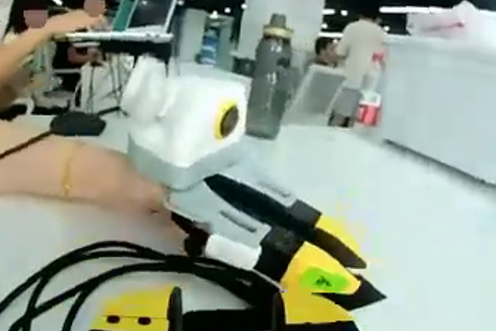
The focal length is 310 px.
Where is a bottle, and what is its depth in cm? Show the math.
Location: (270, 87)
Edges: (254, 73), (293, 79)
Size in the image = √((293 - 254)² + (79 - 73)²) = 39 px
Actual size ≈ 7.8 cm
Distance from the camera = focal length · actual size / size in the image = 310 · 7.8 / 39 = 62.0 cm
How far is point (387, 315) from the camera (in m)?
0.170
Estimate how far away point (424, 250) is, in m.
0.255
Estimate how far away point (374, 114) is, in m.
0.760
